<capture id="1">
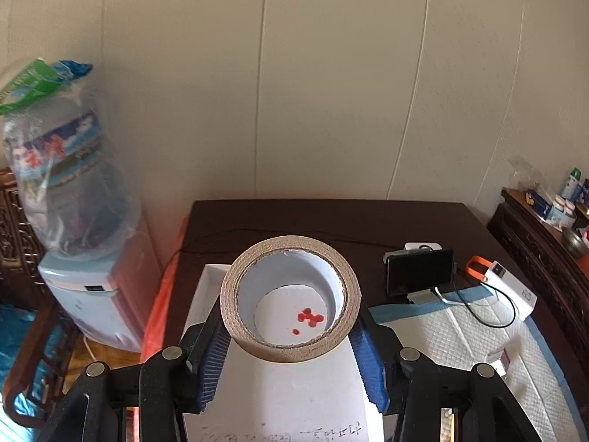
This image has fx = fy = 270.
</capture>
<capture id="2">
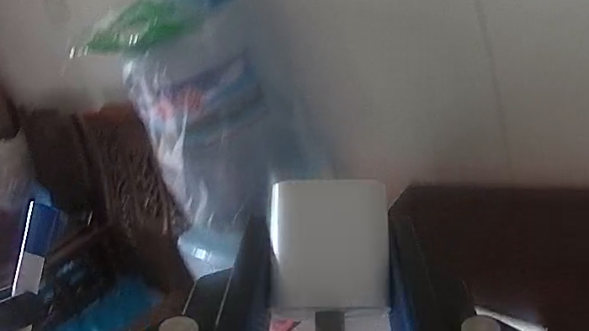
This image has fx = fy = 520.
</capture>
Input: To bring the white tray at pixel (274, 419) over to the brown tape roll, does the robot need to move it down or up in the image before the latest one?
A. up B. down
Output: A
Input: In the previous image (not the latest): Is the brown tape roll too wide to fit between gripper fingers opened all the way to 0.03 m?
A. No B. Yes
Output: B
